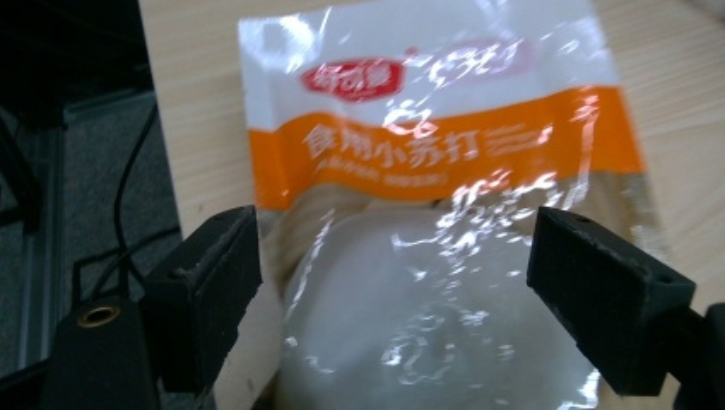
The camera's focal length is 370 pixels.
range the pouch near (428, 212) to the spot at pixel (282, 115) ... 7.1 centimetres.
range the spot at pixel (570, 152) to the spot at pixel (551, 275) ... 6.7 centimetres.
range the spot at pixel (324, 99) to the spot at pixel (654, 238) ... 15.1 centimetres.
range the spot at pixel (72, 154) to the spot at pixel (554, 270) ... 143.1 centimetres.
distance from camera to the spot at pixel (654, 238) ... 15.4 centimetres.
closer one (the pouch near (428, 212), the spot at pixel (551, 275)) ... The spot at pixel (551, 275).
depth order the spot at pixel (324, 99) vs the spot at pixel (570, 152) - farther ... The spot at pixel (324, 99).
